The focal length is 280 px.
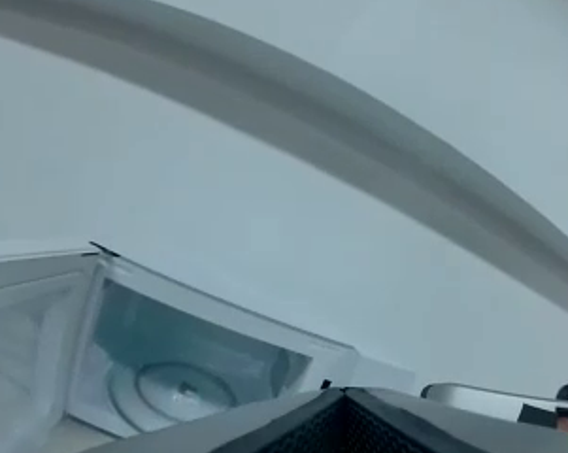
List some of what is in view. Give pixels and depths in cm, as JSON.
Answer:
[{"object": "plate", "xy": [180, 389], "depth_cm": 45.3}]

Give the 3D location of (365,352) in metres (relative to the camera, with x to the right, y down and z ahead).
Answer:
(0.104, 0.168, 0.345)

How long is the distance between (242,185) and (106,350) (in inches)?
18.39

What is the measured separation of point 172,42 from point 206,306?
75.7 centimetres

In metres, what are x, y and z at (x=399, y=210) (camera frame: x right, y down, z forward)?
(0.315, -0.048, 0.741)

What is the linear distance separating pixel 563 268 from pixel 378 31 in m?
1.059

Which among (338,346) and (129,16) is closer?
(338,346)

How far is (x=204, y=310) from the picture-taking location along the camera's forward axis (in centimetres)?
33.9

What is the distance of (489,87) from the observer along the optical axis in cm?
61.9

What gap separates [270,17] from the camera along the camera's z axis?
0.592 meters

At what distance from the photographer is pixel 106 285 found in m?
0.337

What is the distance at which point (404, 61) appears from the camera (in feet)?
1.988

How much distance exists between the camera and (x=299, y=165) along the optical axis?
29.03 inches

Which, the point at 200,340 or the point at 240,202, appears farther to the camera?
the point at 240,202

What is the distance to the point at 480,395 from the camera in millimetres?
116

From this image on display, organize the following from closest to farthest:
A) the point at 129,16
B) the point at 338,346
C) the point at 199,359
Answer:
the point at 338,346 → the point at 199,359 → the point at 129,16

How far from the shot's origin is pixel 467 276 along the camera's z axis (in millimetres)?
740

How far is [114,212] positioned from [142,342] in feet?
1.152
